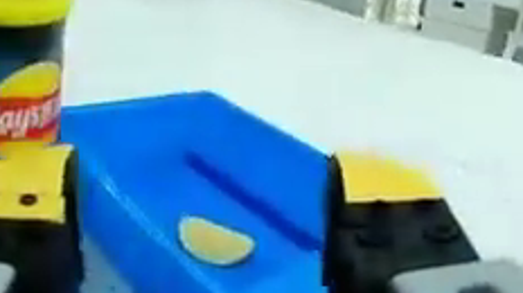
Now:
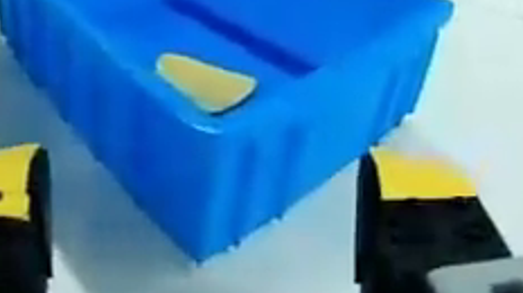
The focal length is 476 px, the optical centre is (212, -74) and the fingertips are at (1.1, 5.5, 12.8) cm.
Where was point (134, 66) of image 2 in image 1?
[157, 230]
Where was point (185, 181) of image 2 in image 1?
out of view
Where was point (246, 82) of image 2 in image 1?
[246, 242]
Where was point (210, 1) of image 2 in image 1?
[218, 161]
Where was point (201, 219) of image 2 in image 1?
out of view
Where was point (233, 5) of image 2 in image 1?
[237, 169]
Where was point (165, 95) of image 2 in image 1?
[184, 259]
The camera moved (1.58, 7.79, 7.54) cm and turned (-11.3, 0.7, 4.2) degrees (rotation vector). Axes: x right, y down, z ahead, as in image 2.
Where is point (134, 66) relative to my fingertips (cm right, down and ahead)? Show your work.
In image 1: (157, 230)
Lens distortion: too large to triangulate
Depth ≈ 15.1 cm
Right of the camera ≈ -2.6 cm
Down from the camera ≈ 4.6 cm
Offset = (right, down, depth) − fingertips = (-2.6, 4.6, 15.1) − (1.1, 5.5, 12.8) = (-3.7, -0.9, 2.3) cm
If I closed now, would that point be between the fingertips? no
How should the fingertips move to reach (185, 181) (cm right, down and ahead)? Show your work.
In image 1: out of view, so can't triangulate
Depth ≈ 13.5 cm
Right of the camera ≈ -0.8 cm
Down from the camera ≈ 8.1 cm
Offset = (right, down, depth) − fingertips = (-0.8, 8.1, 13.5) − (1.1, 5.5, 12.8) = (-1.9, 2.6, 0.7) cm
If I closed now, would that point be between the fingertips? no
